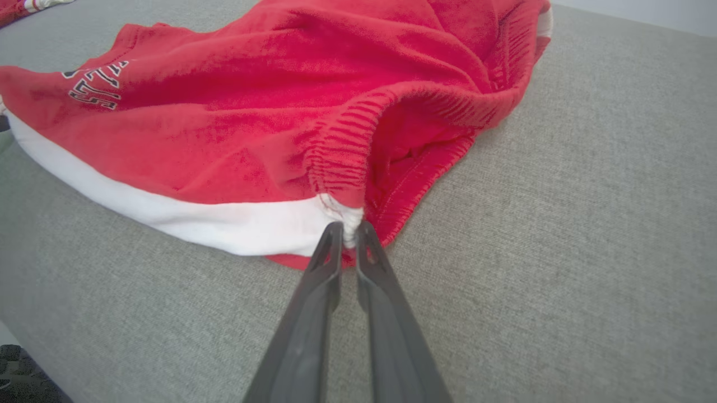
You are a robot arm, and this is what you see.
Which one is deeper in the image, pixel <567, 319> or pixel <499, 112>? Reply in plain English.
Of pixel <499, 112> and pixel <567, 319>, the one farther from the camera is pixel <499, 112>.
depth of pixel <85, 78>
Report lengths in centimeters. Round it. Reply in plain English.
The camera is separated from pixel <85, 78> by 16 centimetres.
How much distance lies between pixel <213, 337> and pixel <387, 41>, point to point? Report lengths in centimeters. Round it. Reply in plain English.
Pixel <387, 41> lies at a distance from pixel <213, 337> of about 16 centimetres.
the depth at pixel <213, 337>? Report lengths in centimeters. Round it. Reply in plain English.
Pixel <213, 337> sits 12 centimetres from the camera.
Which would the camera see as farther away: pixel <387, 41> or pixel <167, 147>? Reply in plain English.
In terms of distance to the camera, between pixel <387, 41> and pixel <167, 147> the larger belongs to pixel <167, 147>.
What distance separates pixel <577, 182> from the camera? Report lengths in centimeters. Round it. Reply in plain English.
Pixel <577, 182> lies at roughly 14 centimetres from the camera.
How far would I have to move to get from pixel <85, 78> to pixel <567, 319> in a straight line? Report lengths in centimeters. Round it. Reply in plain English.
The 3D distance between pixel <85, 78> and pixel <567, 319> comes to 29 centimetres.
